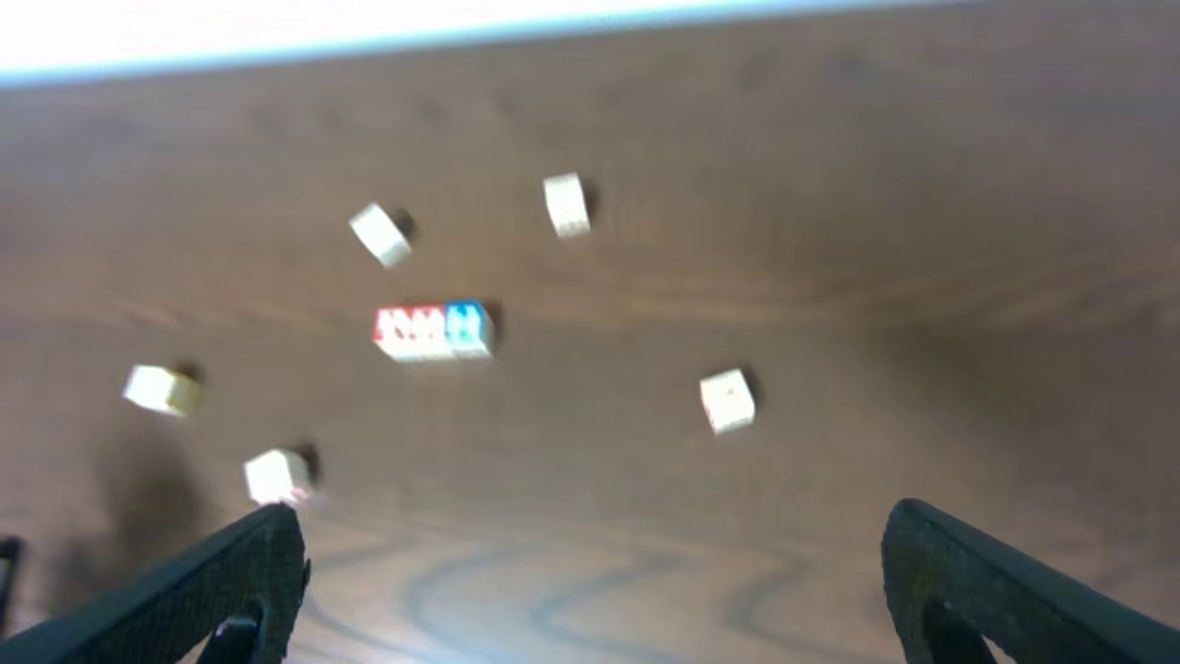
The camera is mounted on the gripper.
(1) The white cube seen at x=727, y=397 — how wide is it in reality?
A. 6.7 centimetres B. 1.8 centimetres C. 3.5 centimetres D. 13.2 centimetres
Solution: C.
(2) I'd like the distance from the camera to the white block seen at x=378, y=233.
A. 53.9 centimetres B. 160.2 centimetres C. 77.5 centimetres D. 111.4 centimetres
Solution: A.
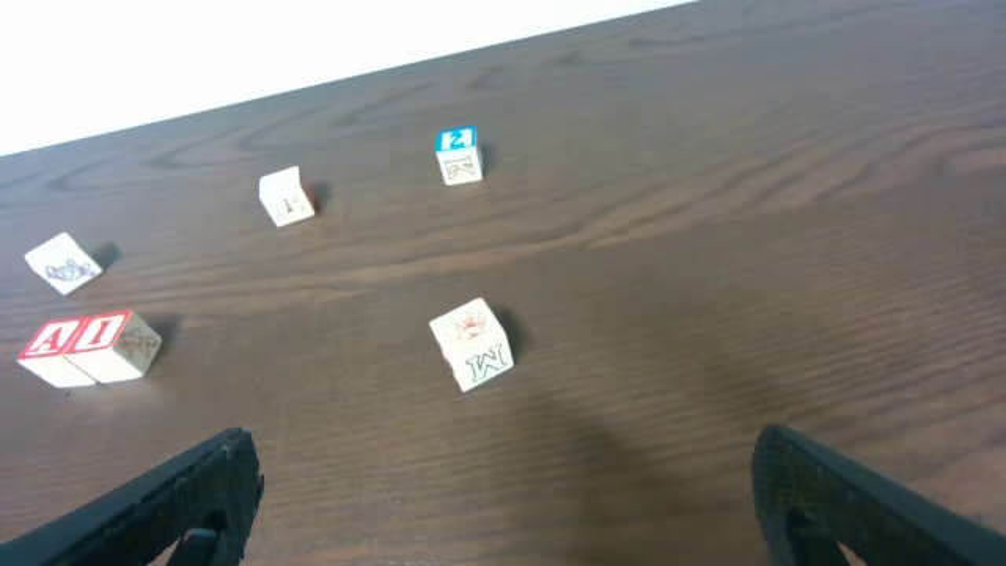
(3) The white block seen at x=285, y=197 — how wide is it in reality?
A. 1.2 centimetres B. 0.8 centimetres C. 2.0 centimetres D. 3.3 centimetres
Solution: D.
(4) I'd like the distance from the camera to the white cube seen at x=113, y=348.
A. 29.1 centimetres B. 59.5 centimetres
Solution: A.
